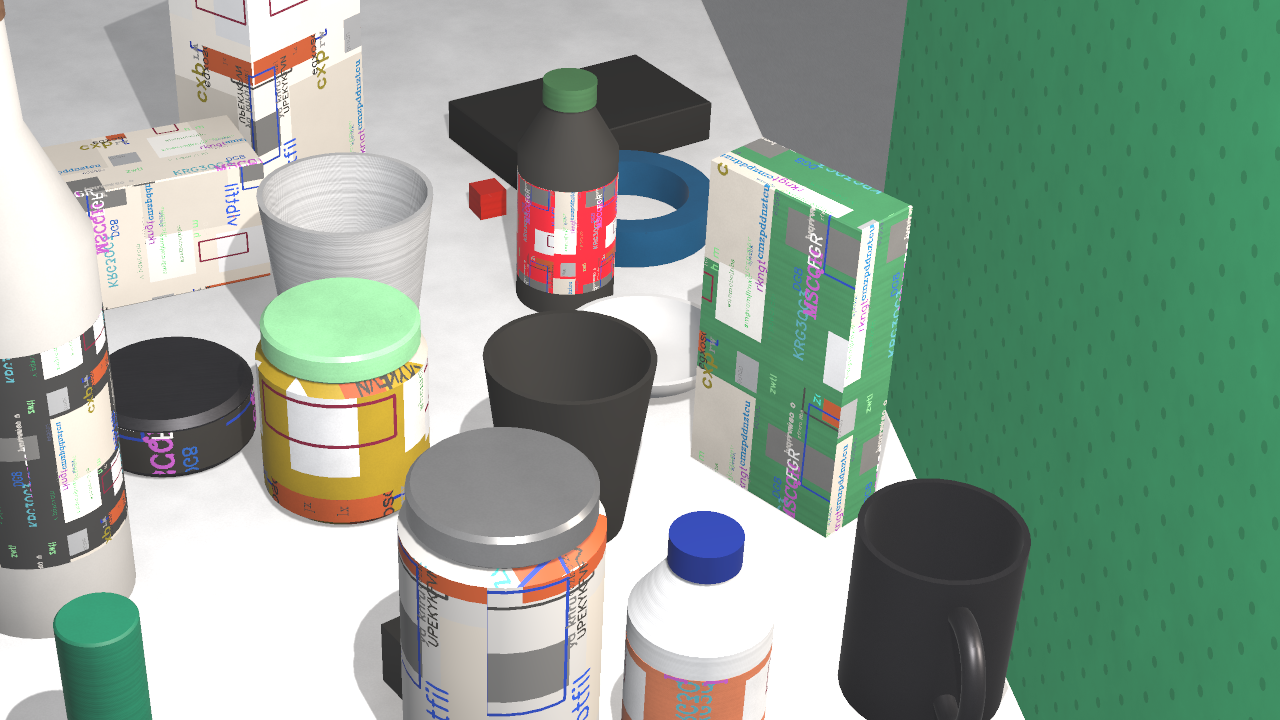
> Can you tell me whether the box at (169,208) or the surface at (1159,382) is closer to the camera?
box at (169,208)
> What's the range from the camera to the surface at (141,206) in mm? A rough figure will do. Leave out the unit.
1103
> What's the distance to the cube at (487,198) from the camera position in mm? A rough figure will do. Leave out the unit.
1226
